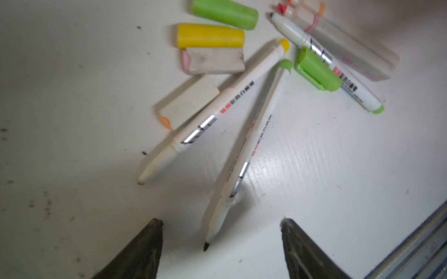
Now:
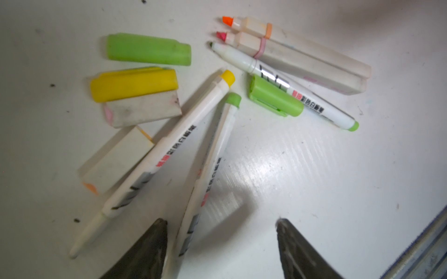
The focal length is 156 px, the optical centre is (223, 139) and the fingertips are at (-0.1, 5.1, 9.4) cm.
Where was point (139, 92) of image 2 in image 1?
[213, 44]
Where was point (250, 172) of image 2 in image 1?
[289, 136]
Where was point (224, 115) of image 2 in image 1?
[278, 77]
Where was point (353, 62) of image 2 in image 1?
[385, 50]
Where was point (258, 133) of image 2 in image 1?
[299, 102]
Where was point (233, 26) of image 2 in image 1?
[291, 2]
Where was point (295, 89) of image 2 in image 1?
[337, 65]
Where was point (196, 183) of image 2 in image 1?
[249, 135]
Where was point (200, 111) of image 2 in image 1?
[260, 69]
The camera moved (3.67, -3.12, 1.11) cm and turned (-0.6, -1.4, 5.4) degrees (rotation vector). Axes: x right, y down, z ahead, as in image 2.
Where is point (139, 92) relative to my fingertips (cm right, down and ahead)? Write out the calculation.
Match in image 1: (213, 44)
Lens distortion: small
Without the rotation = (213, 44) rotated by (0.6, 1.4, -5.4) degrees = (208, 43)
Disparity in x = 208 − 139 = 69 px
Pixels from centre = 208 − 223 = -15 px
Depth = (focal length × move right − pixels from centre × move ahead) / disparity = (156 × 3.67 − (-15) × 1.11) / 69 = (572.52 − (-16.65)) / 69 = 589.17 / 69 = 8.5 cm
Right of the camera ≈ -4.6 cm
Down from the camera ≈ -2.4 cm
Offset = (right, down, depth) − fingertips = (-4.6, -2.4, 8.5) − (-0.1, 5.1, 9.4) = (-4.5, -7.5, -0.9) cm
Is that point where the fingertips would close? no
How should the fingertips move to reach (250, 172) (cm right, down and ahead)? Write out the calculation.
Match in image 1: (289, 136)
Lens distortion: small
Without the rotation = (289, 136) rotated by (0.6, 1.4, -5.4) degrees = (293, 128)
Disparity in y = 128 − 172 = -44 px
Pixels from centre = 128 − 139 = -11 px
Depth = (focal length × move down − pixels from centre × move ahead) / disparity = (156 × (-3.12) − (-11) × 1.11) / (-44) = (-486.72 − (-12.21)) / (-44) = -474.51 / (-44) = 10.8 cm
Right of the camera = (x − centre x) × depth / focal length = (250 − 223) × 10.8 / 156 = 1.9 cm
Down from the camera = (y − centre y) × depth / focal length = (172 − 139) × 10.8 / 156 = 2.3 cm
Offset = (right, down, depth) − fingertips = (1.9, 2.3, 10.8) − (-0.1, 5.1, 9.4) = (2.0, -2.8, 1.4) cm
Is that point where the fingertips would close? no
